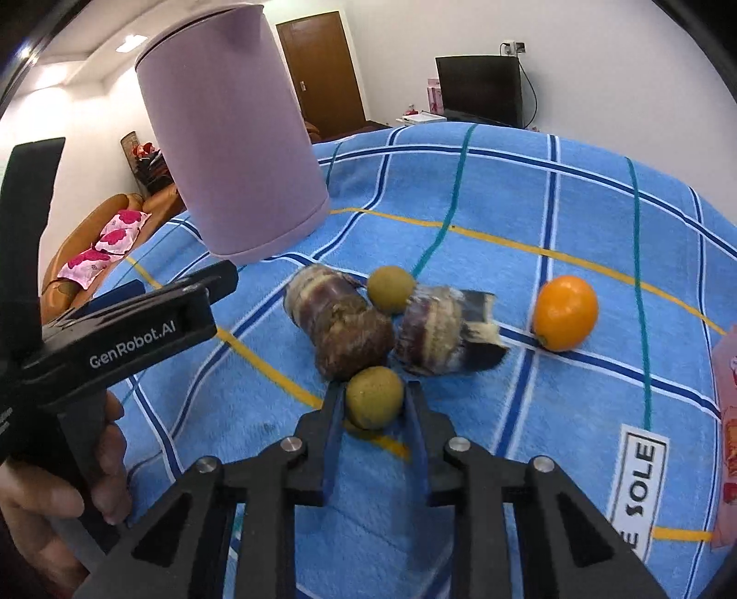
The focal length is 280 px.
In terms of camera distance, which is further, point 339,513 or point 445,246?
point 445,246

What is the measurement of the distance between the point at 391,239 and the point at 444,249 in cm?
4.1

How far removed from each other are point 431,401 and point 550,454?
0.061 meters

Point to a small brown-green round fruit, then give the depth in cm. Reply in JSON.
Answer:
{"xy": [374, 396], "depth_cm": 10.6}

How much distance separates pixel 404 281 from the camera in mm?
147

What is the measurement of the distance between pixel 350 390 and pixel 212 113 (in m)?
0.206

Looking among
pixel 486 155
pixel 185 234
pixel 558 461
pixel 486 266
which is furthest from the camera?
pixel 185 234

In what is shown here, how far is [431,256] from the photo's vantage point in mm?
183

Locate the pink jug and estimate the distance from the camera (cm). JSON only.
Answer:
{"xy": [230, 138], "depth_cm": 15.7}

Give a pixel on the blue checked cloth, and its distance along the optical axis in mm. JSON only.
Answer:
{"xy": [575, 207], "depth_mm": 162}

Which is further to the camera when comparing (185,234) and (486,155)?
(185,234)

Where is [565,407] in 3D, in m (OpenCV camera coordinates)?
(0.089, 0.041, 0.103)

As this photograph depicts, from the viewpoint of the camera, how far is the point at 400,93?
2284mm

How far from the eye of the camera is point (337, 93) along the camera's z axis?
120.73 inches

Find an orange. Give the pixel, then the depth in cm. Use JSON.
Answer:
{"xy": [565, 312], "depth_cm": 11.0}

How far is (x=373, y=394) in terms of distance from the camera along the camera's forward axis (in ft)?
0.347

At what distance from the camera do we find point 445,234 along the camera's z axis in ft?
0.648

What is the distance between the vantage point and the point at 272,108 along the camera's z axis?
0.163 meters

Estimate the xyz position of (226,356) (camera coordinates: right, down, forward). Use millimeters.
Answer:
(-90, 24, 158)

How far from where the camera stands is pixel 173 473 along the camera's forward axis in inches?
4.32

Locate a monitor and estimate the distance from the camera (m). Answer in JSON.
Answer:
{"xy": [479, 90], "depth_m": 1.188}

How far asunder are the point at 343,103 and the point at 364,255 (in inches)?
168.76
